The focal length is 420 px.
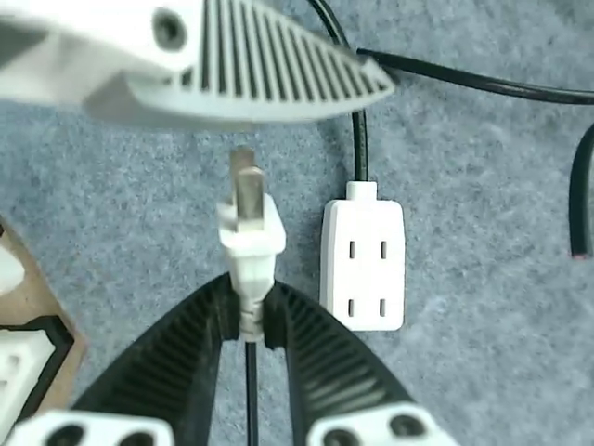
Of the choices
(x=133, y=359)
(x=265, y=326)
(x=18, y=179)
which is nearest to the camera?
(x=133, y=359)

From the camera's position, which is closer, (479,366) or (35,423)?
(35,423)

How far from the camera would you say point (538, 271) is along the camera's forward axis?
199 mm

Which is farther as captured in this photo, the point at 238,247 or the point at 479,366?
the point at 479,366

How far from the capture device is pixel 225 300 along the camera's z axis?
117 mm

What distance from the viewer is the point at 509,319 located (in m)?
0.197

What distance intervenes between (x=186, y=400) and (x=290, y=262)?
4.46 inches

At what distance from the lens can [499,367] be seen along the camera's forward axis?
0.196m

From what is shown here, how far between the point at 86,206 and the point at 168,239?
0.127ft

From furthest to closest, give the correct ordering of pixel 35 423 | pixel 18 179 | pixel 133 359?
pixel 18 179
pixel 133 359
pixel 35 423

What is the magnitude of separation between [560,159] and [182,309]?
0.190m

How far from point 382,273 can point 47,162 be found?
15.4 centimetres

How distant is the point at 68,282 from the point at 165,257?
0.143 ft

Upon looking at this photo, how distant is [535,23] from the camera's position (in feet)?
0.679

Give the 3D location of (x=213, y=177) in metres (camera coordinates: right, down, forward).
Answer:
(-0.035, -0.019, 0.193)

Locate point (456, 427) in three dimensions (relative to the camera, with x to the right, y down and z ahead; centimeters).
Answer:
(7.6, 9.6, 19.5)

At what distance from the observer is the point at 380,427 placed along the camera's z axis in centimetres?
7.6

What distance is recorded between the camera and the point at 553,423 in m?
0.196

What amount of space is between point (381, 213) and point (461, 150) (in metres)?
0.060

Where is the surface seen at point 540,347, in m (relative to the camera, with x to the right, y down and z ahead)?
(0.116, 0.060, 0.197)

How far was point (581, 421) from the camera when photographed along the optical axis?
0.196 meters

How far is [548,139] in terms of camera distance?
203mm

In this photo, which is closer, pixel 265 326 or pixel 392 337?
pixel 265 326
